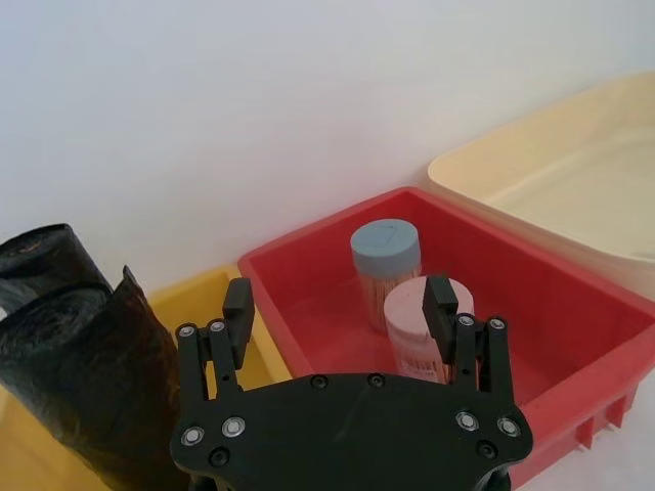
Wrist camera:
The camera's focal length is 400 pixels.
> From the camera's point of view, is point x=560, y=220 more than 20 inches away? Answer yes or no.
no
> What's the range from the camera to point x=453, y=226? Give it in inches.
Close to 12.8 inches.
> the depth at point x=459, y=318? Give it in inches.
Approximately 5.7 inches.
